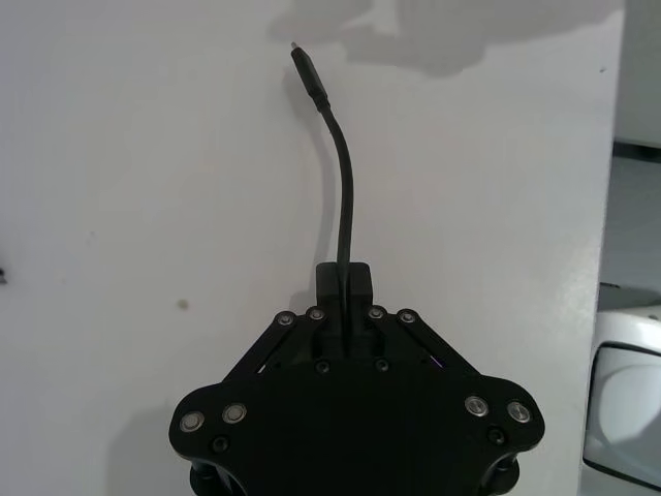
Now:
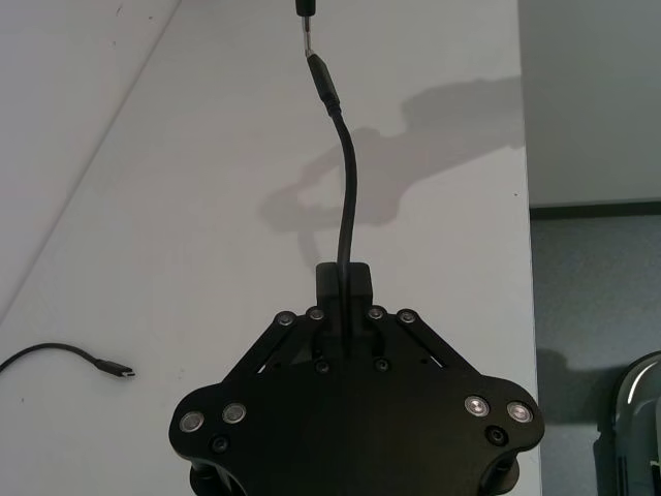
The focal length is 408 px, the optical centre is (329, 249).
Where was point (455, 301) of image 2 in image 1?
[505, 195]
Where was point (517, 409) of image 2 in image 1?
on the gripper
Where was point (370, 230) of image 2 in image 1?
[401, 83]
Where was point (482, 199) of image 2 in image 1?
[559, 71]
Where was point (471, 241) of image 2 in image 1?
[536, 122]
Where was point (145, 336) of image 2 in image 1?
[57, 174]
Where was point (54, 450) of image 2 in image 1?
out of view
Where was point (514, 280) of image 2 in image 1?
[584, 181]
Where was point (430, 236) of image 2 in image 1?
[482, 105]
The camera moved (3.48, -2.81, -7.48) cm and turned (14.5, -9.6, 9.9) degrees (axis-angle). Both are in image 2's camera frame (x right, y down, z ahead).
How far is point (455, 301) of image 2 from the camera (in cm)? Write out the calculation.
Same point in image 1: (505, 195)
Lens distortion: small
Without the rotation = (505, 195) rotated by (-14.5, 9.6, -9.9) degrees = (586, 260)
Shift in x = 586 - 455 = 131 px
Pixels from centre = 586 - 329 = 257 px
Depth = (focal length * move right - pixels from centre * move ahead) / shift = (408 * 3.48 - 257 * (-7.48)) / 131 = (1419.84 - (-1922.36)) / 131 = 3342.2 / 131 = 25.5 cm
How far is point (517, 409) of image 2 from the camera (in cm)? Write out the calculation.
Same point in image 1: it moves with the camera, so can't triangulate
Depth: about 10.9 cm
